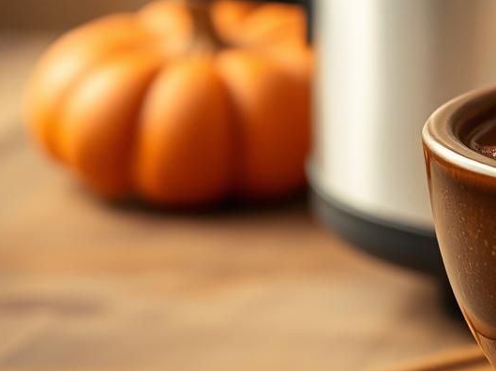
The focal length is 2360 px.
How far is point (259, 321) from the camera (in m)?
0.78
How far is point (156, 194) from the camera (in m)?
0.94
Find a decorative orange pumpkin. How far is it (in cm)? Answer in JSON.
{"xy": [180, 102], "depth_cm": 95.4}
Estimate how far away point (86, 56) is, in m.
1.01
